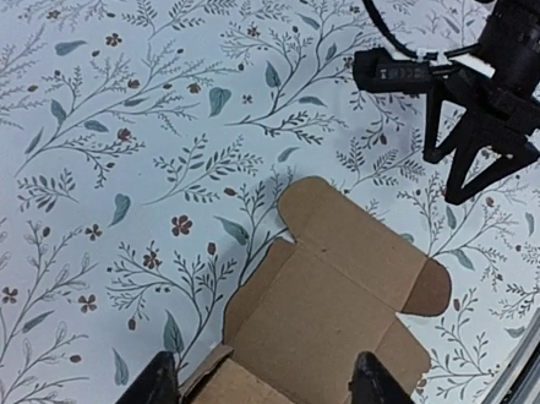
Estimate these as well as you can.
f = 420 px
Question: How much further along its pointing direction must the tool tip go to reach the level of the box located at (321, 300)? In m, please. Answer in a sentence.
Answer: Only counting the approach direction, the box located at (321, 300) is forward of the fingertip plane by 0.170 metres.

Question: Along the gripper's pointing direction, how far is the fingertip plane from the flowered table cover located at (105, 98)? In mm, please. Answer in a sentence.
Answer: In the pointing direction, the distance still to close between the jaws and the flowered table cover located at (105, 98) is 279 millimetres.

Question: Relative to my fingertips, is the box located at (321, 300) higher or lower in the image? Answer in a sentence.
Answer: The box located at (321, 300) is higher in the image.

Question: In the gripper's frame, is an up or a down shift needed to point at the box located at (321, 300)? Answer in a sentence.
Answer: In the tool frame, the vertical direction toward the box located at (321, 300) is down.

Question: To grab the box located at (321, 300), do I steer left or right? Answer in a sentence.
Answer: To grasp the box located at (321, 300), the jaws have to slide right.

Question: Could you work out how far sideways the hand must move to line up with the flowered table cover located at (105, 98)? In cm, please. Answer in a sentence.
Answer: Lining my fingers up with the flowered table cover located at (105, 98) takes a sideways move of 14.3 centimetres to the left.

